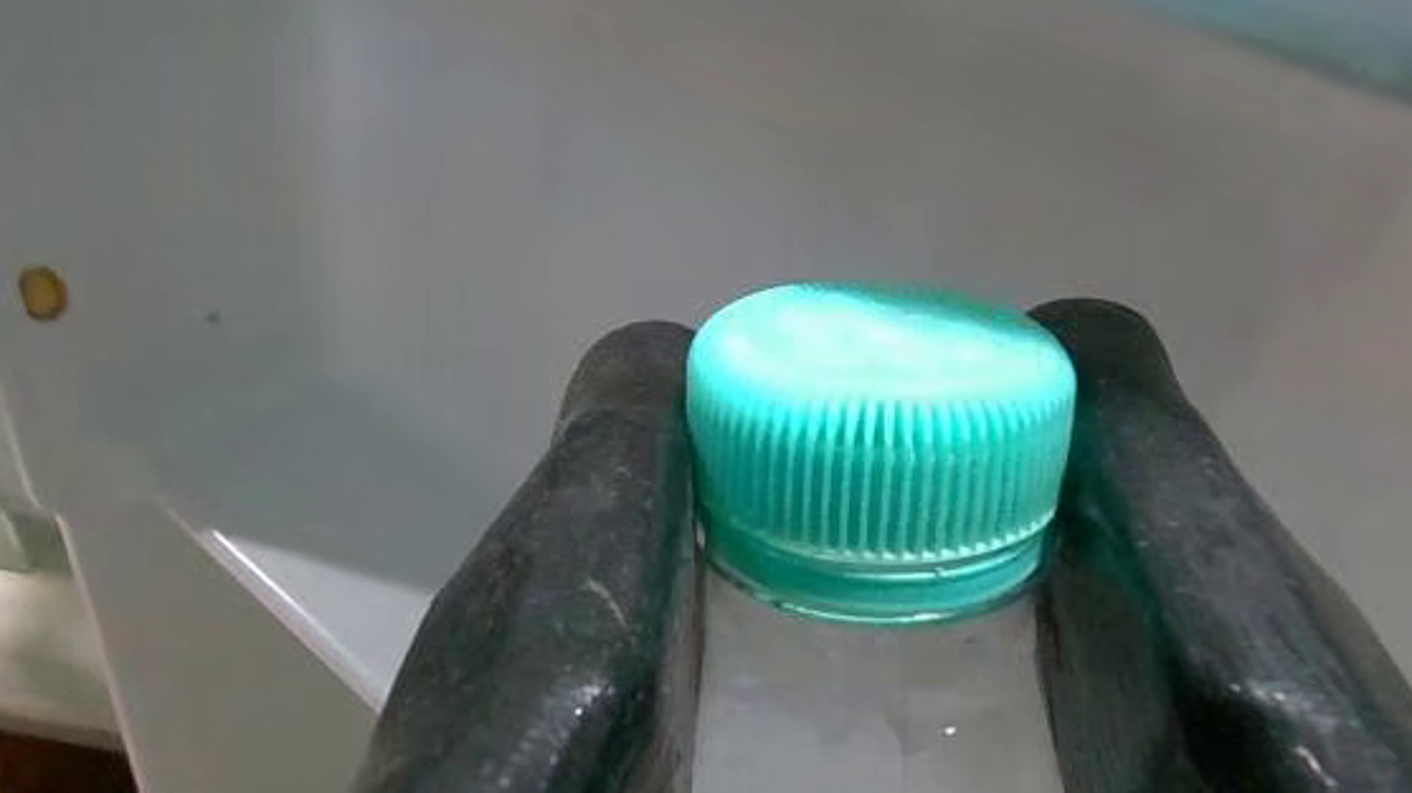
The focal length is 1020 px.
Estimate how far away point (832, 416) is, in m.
0.07
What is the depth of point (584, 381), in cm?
8.3
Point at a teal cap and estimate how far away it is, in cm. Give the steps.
Location: (880, 426)
Endpoints: (695, 453), (1065, 453)
Size in the image = 1065 - 695 = 370 px
Physical size ≈ 2.6 cm
Depth = focal length · physical size / size in the image = 1020 · 2.6 / 370 = 7.2 cm
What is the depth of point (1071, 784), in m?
0.08
